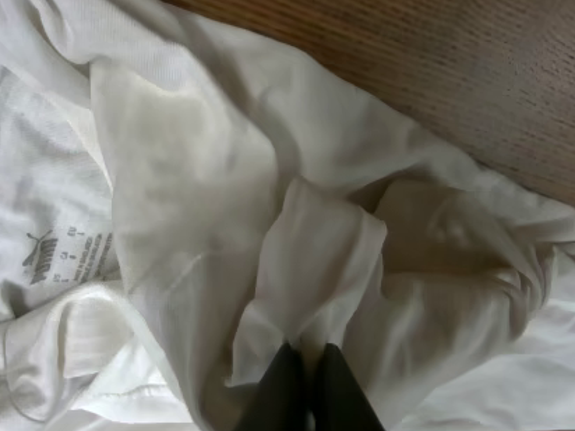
**Question:** depth from camera for the surface at (409, 186)
**Answer:** About 0.185 meters

**Question:** Could you estimate how far the surface at (41, 248) is from the camera?
**Answer:** About 0.165 meters

**Question:** distance from the surface at (391, 129) to the surface at (279, 308)?
**Answer:** About 0.097 meters

**Question:** Check: the surface at (542, 170) nearer than 0.12 meters to camera?
**Answer:** No

**Question:** The surface at (504, 87): less than 0.12 meters from camera?
**Answer:** No

**Question:** Measure the straight-line distance from the surface at (409, 186) to the surface at (504, 87).
**Answer:** About 0.054 meters

**Question:** How distant is the surface at (542, 170) from the surface at (41, 248)?
**Answer:** About 0.210 meters

**Question:** Depth reading at the surface at (391, 129)?
**Answer:** About 0.170 meters

